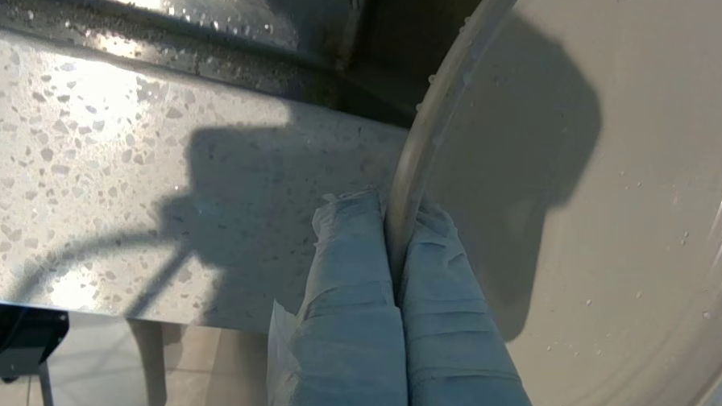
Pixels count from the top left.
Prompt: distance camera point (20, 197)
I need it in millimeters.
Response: around 184mm

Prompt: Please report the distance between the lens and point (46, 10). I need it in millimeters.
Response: around 337mm

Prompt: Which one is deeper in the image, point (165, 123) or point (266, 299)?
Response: point (266, 299)

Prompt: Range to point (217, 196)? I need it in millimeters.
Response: around 205mm

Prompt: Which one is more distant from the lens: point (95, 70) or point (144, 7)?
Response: point (144, 7)

